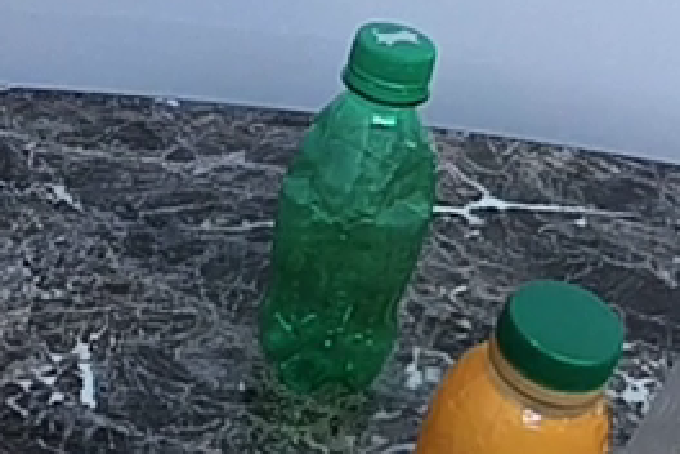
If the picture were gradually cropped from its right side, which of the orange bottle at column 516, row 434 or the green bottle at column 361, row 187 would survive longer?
the green bottle
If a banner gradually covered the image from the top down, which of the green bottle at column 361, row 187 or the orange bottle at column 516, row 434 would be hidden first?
the green bottle
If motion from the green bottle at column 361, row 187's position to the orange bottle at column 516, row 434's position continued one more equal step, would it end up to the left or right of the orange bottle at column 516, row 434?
right
